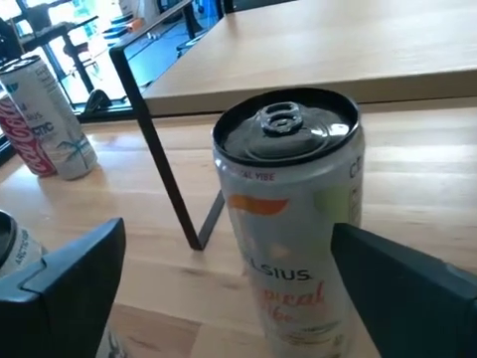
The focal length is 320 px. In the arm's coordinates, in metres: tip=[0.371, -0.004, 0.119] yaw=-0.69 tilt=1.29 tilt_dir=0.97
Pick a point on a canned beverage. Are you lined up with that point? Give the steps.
Canned beverage: pixel (289, 142)
Going straight down, the gripper lands: below the image
Error right in the image ≈ 0.024 m
Error up in the image ≈ 0.024 m
Image right, in the arm's axes = (cos(yaw), sin(yaw)) = (cos(-0.69), sin(-0.69)) = (0.771, -0.637)
Image up, in the arm's axes = (-sin(yaw), cos(yaw)) = (0.637, 0.771)
Move = error right × image right + error up × image up = 0.024 × (0.771, -0.637) + 0.024 × (0.637, 0.771) = (0.034, 0.003) m
Target = tip + move = (0.371, -0.004) + (0.034, 0.003) = (0.405, -0.001) m
Length of the move = √(0.034² + 0.003²) = 0.034 m
Lined up (within 0.02 m)? 0.034 ≥ 0.02, so no
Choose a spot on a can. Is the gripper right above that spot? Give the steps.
Can: pixel (26, 79)
Going straight down, the gripper lands: below the image
Error right in the image ≈ -0.220 m
Error up in the image ≈ 0.277 m
Image right, in the arm's axes = (cos(yaw), sin(yaw)) = (cos(-0.69), sin(-0.69)) = (0.771, -0.637)
Image up, in the arm's axes = (-sin(yaw), cos(yaw)) = (0.637, 0.771)
Move = error right × image right + error up × image up = -0.220 × (0.771, -0.637) + 0.277 × (0.637, 0.771) = (0.007, 0.354) m
Target = tip + move = (0.371, -0.004) + (0.007, 0.354) = (0.378, 0.350) m
Length of the move = √(0.007² + 0.354²) = 0.354 m
Lined up (within 0.02 m)? 0.354 ≥ 0.02, so no
